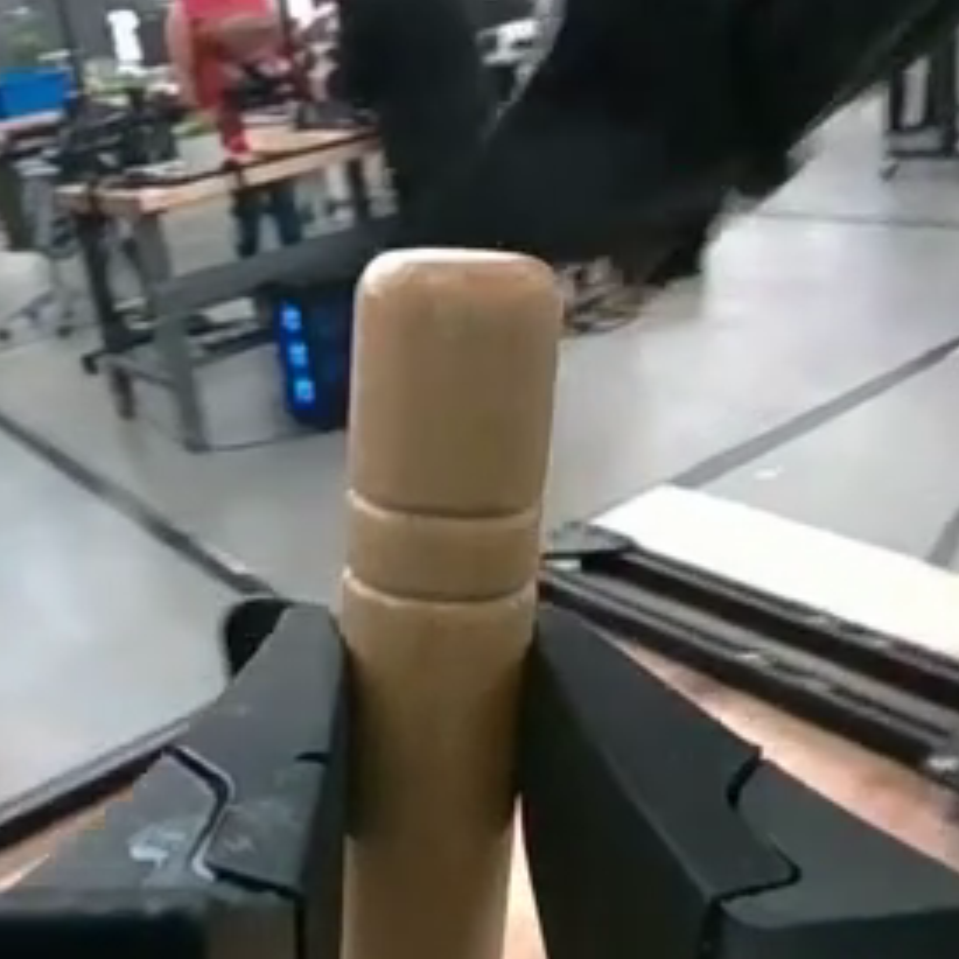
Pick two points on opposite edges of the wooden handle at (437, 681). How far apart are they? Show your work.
True span ≈ 1.3 cm
Opposite edges: (355, 675), (515, 688)
Span in pixels = √((515 - 355)² + (688 - 675)²) = 161 px
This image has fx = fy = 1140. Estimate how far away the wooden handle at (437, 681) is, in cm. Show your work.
Depth = focal length · true span / span in pixels = 1140 · 1.3 / 161 = 9.2 cm
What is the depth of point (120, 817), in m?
0.07
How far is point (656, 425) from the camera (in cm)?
327.4
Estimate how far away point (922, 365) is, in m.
3.33
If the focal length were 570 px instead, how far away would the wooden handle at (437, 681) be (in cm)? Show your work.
Depth = focal length · true span / span in pixels = 570 · 1.3 / 161 = 4.6 cm
